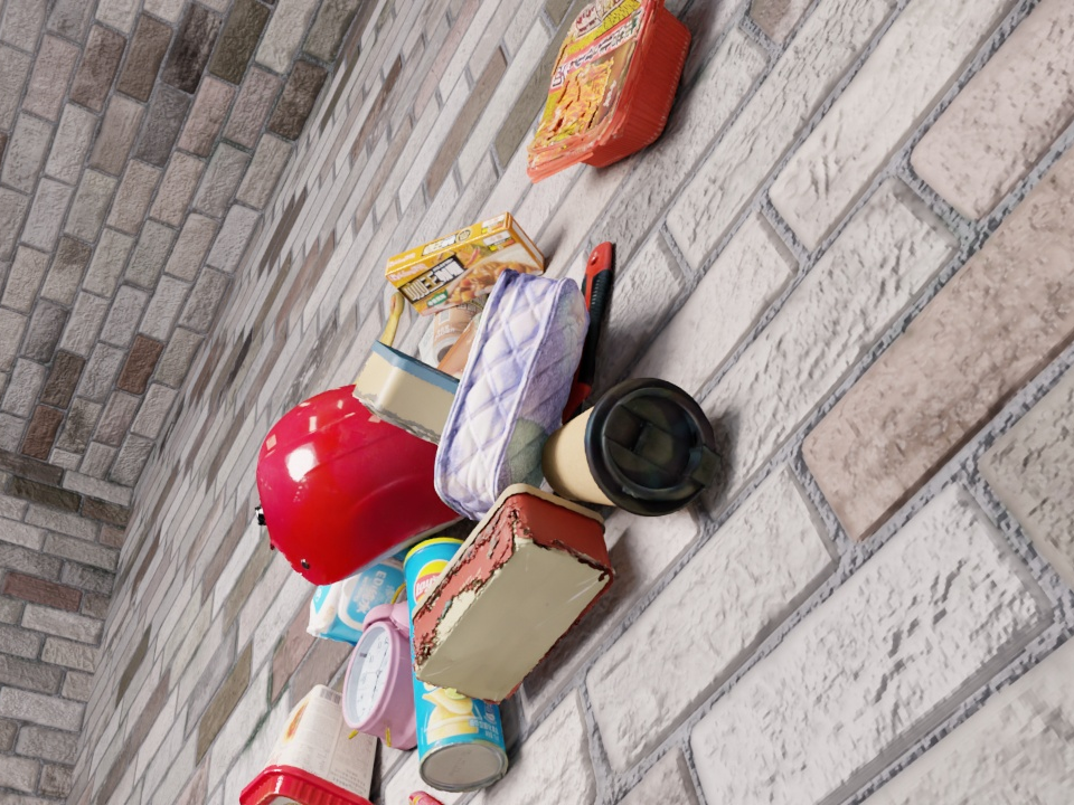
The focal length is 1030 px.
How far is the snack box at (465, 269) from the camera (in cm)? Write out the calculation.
Endpoints: (400, 292), (532, 241)
Physical span ≈ 14.7 cm
Span in pixels = √((532 - 400)² + (292 - 241)²) = 142 px
Distance from the camera = focal length · physical span / span in pixels = 1030 · 14.7 / 142 = 106.6 cm
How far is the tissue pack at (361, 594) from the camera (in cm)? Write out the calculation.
Endpoints: (307, 627), (404, 587)
Physical span ≈ 10.9 cm
Span in pixels = √((404 - 307)² + (627 - 587)²) = 105 px
Distance from the camera = focal length · physical span / span in pixels = 1030 · 10.9 / 105 = 106.9 cm
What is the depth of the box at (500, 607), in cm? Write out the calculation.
Endpoints: (581, 505), (436, 686)
Physical span ≈ 17.0 cm
Span in pixels = √((581 - 436)² + (686 - 505)²) = 232 px
Distance from the camera = focal length · physical span / span in pixels = 1030 · 17.0 / 232 = 75.5 cm
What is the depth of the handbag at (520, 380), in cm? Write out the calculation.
Endpoints: (547, 276), (474, 520)
Physical span ≈ 20.3 cm
Span in pixels = √((547 - 474)² + (520 - 276)²) = 255 px
Distance from the camera = focal length · physical span / span in pixels = 1030 · 20.3 / 255 = 82.0 cm
